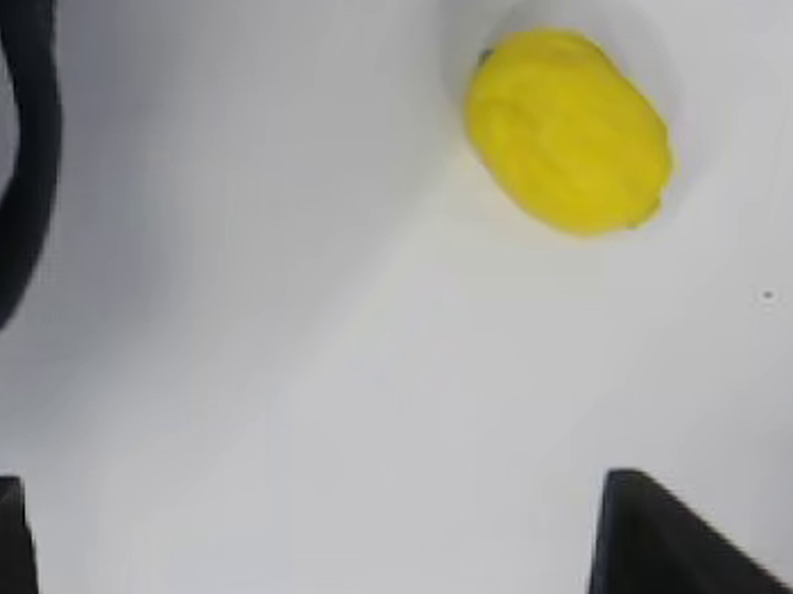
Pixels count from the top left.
In the left-right direction, the yellow lemon is displaced from the claw by 7.6cm right.
Relative to the camera, the yellow lemon sits at a depth of 31.0cm.
